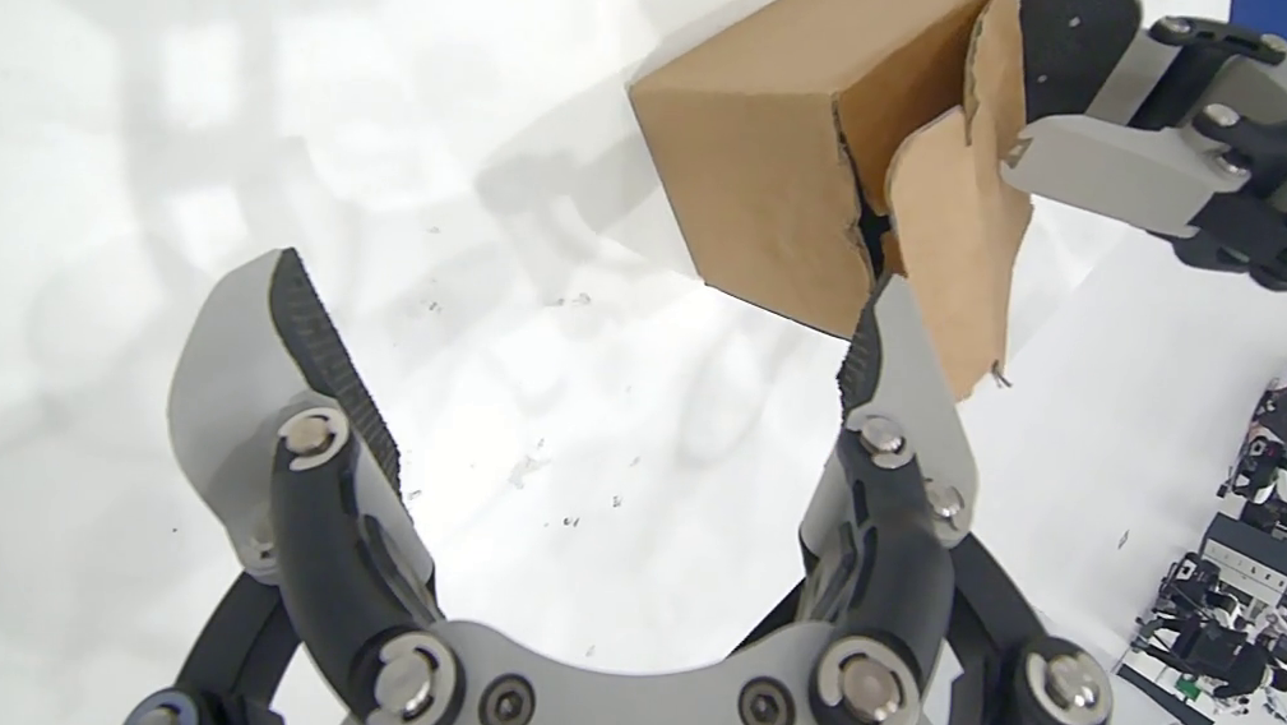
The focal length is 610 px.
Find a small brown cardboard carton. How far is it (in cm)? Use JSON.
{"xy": [757, 141], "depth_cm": 16.0}
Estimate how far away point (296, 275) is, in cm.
9.9
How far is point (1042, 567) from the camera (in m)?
3.156
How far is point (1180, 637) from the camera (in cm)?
432.2
